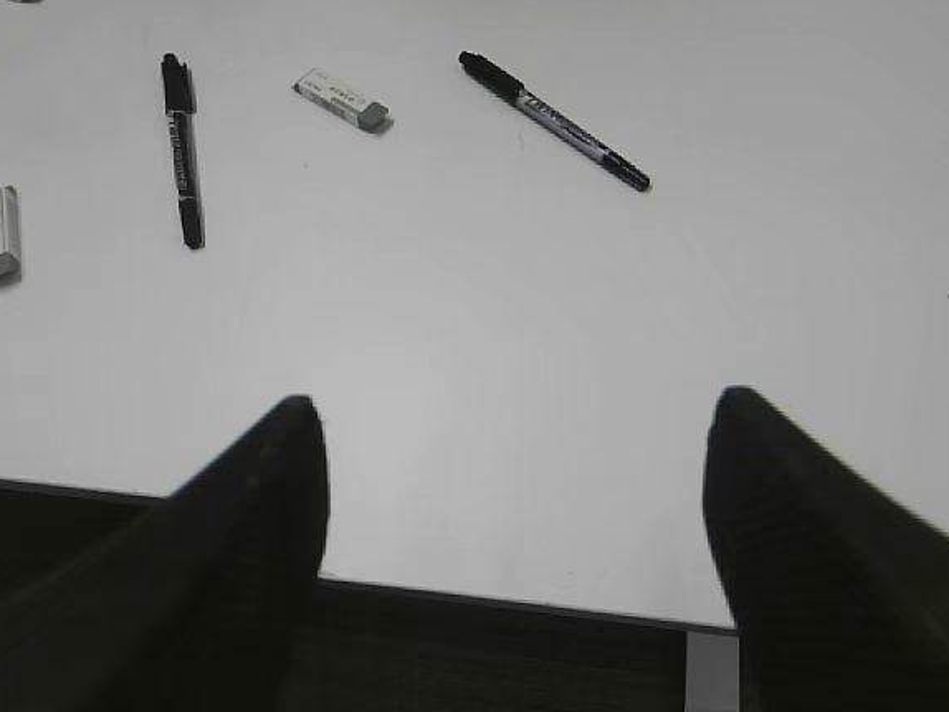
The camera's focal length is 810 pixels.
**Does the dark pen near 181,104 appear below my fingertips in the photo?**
No.

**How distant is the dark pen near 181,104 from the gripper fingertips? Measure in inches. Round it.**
Estimated at 16 inches.

